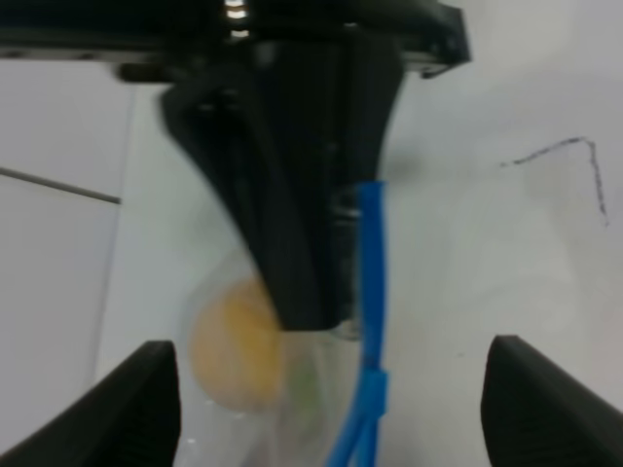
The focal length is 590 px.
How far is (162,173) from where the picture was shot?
53.6 cm

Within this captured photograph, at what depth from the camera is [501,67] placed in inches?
10.39

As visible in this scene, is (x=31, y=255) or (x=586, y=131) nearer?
(x=586, y=131)

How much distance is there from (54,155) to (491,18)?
420 mm

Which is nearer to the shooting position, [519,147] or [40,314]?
[519,147]

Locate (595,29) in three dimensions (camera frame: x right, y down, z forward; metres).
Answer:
(0.113, -0.079, 0.236)

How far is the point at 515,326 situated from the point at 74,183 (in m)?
0.45

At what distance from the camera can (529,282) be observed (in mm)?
230

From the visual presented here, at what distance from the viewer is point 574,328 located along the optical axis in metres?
0.21

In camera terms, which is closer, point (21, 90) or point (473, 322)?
point (473, 322)

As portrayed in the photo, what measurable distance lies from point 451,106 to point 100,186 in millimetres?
403

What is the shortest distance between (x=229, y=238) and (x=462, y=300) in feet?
0.66

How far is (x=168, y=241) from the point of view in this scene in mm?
490

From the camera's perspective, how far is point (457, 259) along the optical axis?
258 mm

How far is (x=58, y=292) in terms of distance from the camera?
0.54 m

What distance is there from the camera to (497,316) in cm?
23.6

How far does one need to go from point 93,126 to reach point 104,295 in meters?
0.16

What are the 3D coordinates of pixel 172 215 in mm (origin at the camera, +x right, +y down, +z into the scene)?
(-115, -12, 495)

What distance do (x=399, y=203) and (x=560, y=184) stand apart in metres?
0.08

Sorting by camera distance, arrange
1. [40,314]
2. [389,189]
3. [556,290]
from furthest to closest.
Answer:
[40,314] > [389,189] > [556,290]

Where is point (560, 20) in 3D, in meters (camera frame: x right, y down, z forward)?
(0.103, -0.087, 0.248)

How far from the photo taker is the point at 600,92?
229 mm

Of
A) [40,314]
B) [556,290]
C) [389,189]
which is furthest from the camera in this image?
[40,314]
